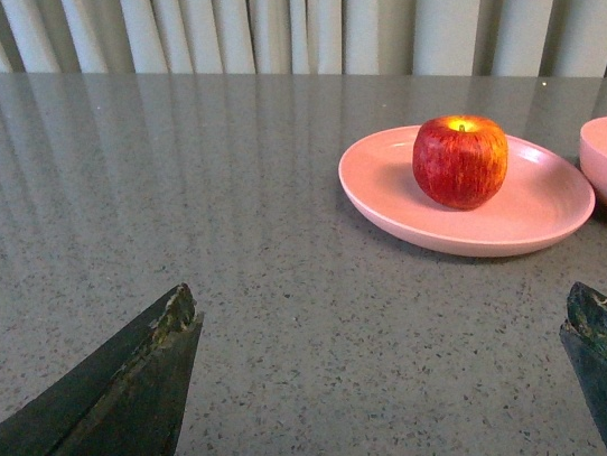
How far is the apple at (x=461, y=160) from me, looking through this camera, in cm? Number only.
31.2
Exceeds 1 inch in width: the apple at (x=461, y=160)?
Yes
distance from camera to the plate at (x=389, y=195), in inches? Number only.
14.5
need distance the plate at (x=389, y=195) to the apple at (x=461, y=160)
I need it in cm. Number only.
7.5
